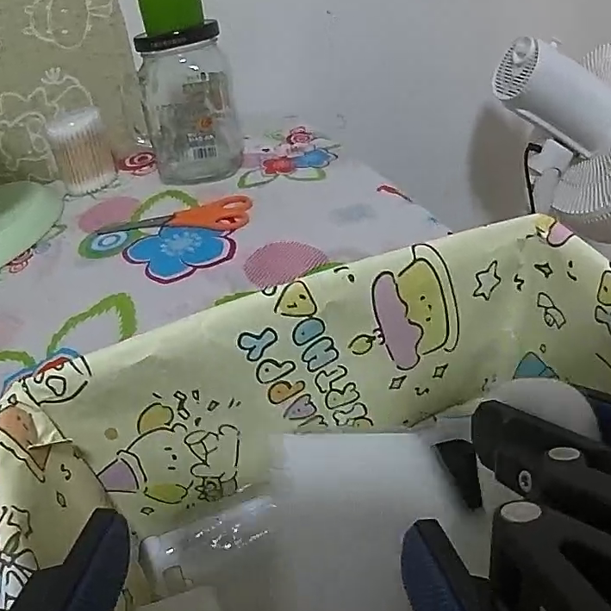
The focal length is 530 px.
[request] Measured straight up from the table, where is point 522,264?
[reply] roughly 8.3 centimeters
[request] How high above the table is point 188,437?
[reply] roughly 6.4 centimeters
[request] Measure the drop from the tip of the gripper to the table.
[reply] roughly 7.4 centimeters
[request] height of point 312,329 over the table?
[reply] roughly 8.7 centimeters
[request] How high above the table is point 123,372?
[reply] roughly 9.5 centimeters
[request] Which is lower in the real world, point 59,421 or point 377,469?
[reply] point 377,469
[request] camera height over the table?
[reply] roughly 19.2 centimeters
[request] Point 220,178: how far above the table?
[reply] roughly 0.0 centimeters
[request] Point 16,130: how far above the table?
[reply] roughly 6.9 centimeters
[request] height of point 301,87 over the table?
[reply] roughly 2.6 centimeters
